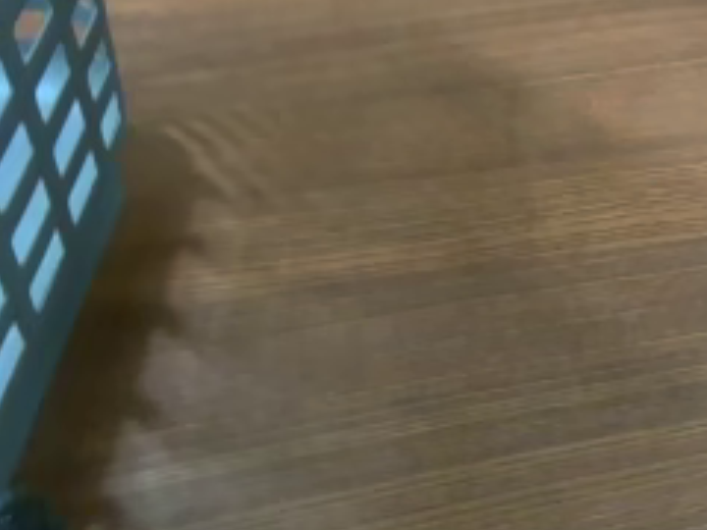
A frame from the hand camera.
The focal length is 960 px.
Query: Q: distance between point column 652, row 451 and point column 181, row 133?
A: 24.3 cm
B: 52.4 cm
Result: A
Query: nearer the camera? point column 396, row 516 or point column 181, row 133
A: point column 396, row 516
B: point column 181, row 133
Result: A
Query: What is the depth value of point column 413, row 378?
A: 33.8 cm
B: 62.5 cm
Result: A
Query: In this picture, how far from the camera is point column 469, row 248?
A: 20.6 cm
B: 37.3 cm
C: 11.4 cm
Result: B
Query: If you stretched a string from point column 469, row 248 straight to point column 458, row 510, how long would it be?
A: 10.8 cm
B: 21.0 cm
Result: A
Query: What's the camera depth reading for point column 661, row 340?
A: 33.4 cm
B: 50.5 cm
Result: A
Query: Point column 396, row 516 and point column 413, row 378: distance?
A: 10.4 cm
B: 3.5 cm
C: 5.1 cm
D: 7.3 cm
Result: C
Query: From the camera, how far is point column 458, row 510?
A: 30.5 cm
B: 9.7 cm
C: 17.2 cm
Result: A
